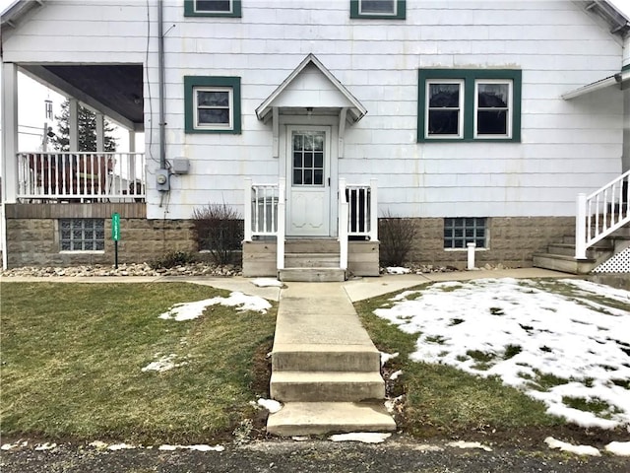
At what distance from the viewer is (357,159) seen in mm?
9484

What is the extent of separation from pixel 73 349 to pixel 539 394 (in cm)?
442

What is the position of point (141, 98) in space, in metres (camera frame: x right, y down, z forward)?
(-4.55, -3.62, 11.98)

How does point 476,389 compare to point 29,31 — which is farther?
point 29,31

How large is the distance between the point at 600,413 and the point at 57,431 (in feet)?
12.8

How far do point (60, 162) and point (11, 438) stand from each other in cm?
787

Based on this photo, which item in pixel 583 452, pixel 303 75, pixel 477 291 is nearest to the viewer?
pixel 583 452

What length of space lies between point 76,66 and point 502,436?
10363mm

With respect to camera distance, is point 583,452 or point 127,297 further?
point 127,297

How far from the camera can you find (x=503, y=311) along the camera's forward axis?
207 inches

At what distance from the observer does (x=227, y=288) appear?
7047mm

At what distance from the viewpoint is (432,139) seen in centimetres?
952

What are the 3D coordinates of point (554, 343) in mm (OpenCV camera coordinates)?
(2260, 1007, 4316)

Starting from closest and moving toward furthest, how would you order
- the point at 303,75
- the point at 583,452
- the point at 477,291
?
the point at 583,452, the point at 477,291, the point at 303,75

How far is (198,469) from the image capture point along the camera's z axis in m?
2.79

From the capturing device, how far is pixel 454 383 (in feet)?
12.5

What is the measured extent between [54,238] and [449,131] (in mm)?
8411

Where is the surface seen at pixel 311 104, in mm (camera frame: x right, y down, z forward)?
(-63, -2402, 8367)

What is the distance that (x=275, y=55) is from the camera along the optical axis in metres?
9.36

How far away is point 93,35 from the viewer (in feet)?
30.1

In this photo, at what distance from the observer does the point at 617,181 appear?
9.05 metres

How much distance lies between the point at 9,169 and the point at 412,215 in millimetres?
8255

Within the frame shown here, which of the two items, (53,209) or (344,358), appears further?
(53,209)
